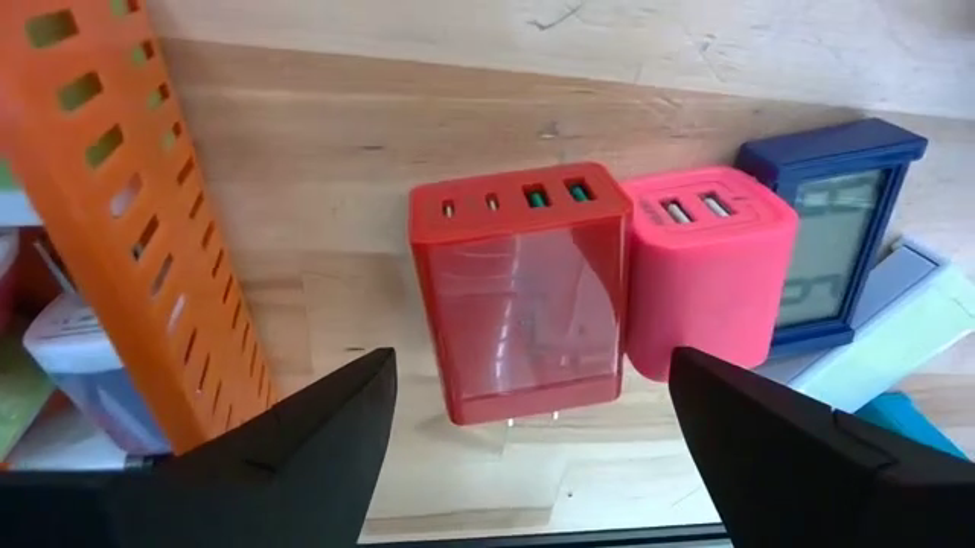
Could you tell me whether the red charger at x=518, y=289 would fit into a gap 2 cm wide?

No

If you measured from the camera, would the orange tray or the navy clock be closer?

The orange tray, by the look of it.

What's the 3D distance the navy clock at x=831, y=215 to the red charger at x=518, y=289, in cm? Roughly is fine.

Best guess: 8 cm.

What distance separates the pink charger at x=712, y=271 from the camera, in cm? Roughly is fine.

About 10 cm.

how far the orange tray at x=130, y=229 from the pink charger at x=712, y=271
(Unit: cm) Roughly is fine.

I'd say 10 cm.

